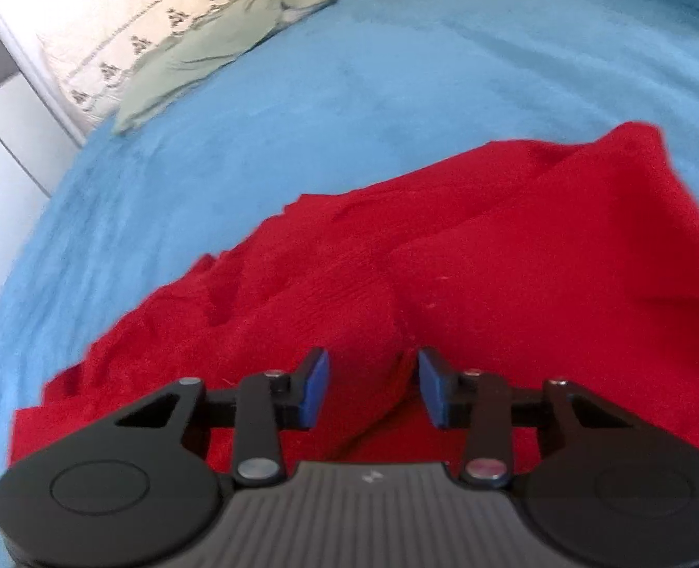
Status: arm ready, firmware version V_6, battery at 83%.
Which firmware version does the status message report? V_6
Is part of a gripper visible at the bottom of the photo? Yes, it is.
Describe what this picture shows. A dark gripper with two fingers is held over a rumpled red cloth lying on a blue covering, with a pale green cloth and some cream patterned fabric in the background.
The spot at (168, 12): less than 60 cm from camera? nope
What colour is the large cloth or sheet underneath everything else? Blue
